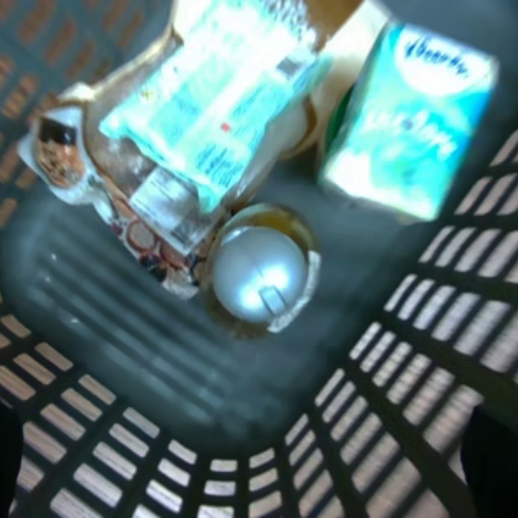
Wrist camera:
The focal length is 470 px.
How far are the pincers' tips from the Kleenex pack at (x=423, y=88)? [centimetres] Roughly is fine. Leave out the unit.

17

